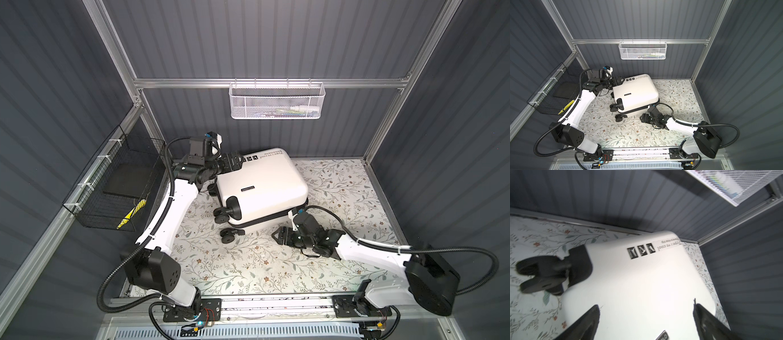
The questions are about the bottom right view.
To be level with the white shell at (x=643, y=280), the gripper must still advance ten centimetres.
